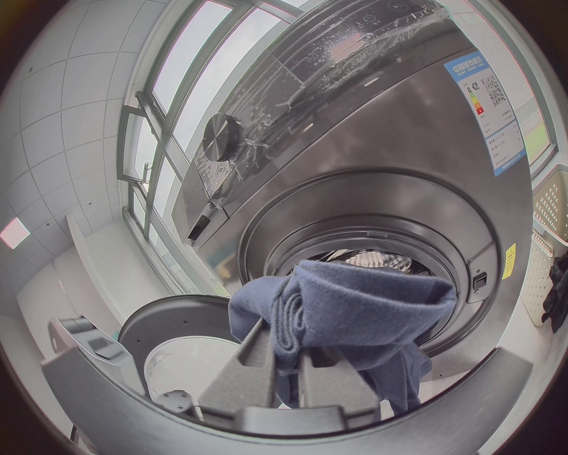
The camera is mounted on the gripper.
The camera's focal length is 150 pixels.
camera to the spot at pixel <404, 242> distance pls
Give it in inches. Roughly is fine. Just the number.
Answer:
5
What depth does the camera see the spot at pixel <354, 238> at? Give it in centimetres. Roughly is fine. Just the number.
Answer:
16
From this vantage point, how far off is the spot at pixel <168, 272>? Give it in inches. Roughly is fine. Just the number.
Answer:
114
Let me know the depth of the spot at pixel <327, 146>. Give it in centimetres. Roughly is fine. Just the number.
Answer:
13
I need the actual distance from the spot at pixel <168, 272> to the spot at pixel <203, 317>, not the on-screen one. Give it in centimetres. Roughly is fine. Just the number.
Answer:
371
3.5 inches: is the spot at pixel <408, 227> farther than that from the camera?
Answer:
Yes.
